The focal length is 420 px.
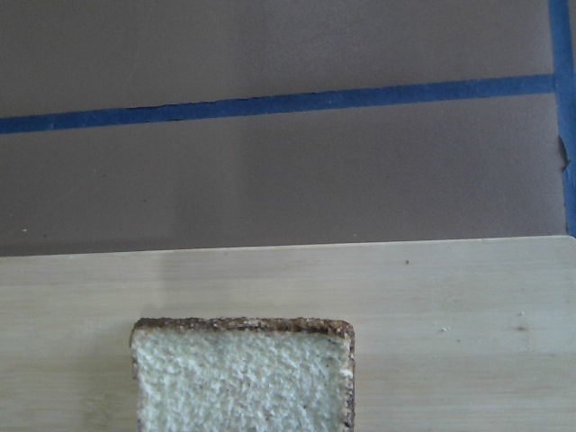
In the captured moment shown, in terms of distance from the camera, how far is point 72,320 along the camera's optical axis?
8.86 inches

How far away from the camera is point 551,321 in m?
0.201

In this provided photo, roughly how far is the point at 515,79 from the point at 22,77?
0.286m

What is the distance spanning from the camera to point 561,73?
0.221 metres

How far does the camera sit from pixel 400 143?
22.7 cm

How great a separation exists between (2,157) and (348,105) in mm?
209

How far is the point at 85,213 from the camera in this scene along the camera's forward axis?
0.242 m

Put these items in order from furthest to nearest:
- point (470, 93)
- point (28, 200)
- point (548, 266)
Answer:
point (28, 200)
point (470, 93)
point (548, 266)

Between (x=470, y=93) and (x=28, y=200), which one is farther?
(x=28, y=200)

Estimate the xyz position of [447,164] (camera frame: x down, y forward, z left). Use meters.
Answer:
(-0.027, 0.223, -0.085)

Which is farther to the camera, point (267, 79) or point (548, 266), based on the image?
point (267, 79)

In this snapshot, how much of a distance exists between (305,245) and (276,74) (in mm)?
99

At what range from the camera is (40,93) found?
0.822 feet

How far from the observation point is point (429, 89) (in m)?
0.227

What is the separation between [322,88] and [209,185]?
84 mm

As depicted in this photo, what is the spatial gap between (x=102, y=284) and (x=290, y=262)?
10.3 centimetres

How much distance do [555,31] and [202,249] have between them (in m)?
0.224

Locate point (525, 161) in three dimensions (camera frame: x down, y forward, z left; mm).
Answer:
(-28, 220, -125)

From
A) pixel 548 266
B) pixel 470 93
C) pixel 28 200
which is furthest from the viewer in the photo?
pixel 28 200

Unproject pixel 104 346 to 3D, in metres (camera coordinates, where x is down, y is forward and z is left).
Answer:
(0.071, 0.222, 0.098)

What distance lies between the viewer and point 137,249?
0.237 meters

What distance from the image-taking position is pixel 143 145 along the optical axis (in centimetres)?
24.1

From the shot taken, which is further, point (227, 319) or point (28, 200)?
point (28, 200)
